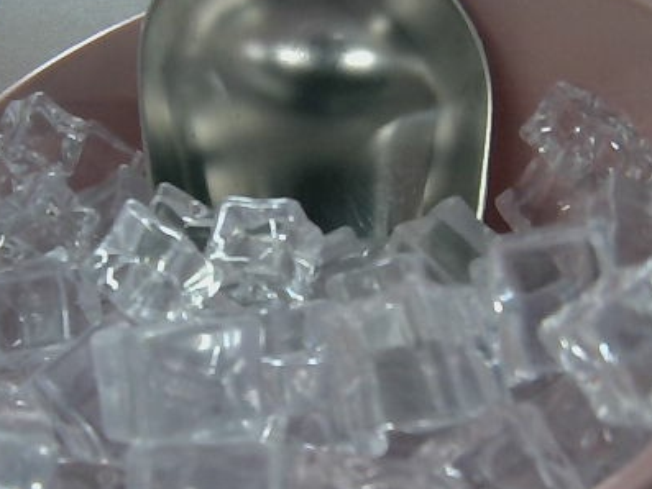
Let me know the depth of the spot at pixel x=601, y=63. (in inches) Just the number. 8.5
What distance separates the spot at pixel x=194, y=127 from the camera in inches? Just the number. 8.5
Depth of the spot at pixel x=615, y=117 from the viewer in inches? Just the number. 8.4
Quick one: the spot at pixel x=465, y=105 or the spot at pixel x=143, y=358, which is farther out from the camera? spot at pixel x=465, y=105
